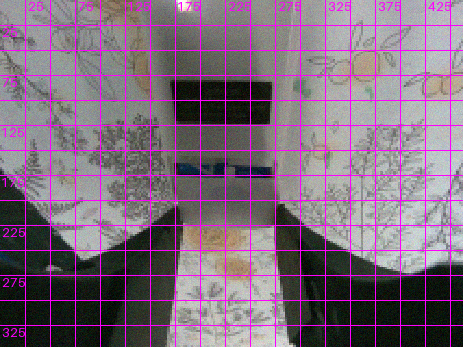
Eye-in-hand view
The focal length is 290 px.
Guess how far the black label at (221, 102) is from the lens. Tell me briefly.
Estimated at 0.107 meters.
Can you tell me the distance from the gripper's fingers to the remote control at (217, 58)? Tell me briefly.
About 0.079 meters straight-line.
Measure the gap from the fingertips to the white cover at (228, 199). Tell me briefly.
The gap is 0.018 meters.
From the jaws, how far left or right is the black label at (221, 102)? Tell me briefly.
About 0.003 meters to the left, I think.
